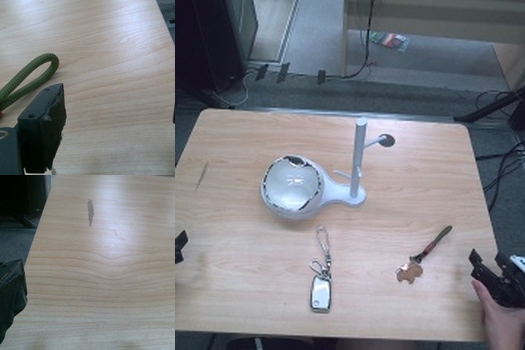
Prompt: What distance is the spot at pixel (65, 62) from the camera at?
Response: approximately 19.8 cm

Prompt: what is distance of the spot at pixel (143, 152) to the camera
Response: approximately 11.8 cm

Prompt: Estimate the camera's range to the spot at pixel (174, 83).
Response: approximately 14.7 cm

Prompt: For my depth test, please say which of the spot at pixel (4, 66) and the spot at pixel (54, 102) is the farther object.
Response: the spot at pixel (4, 66)

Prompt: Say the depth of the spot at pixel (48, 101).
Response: approximately 8.3 cm

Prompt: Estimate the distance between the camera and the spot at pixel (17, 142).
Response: approximately 6.7 cm

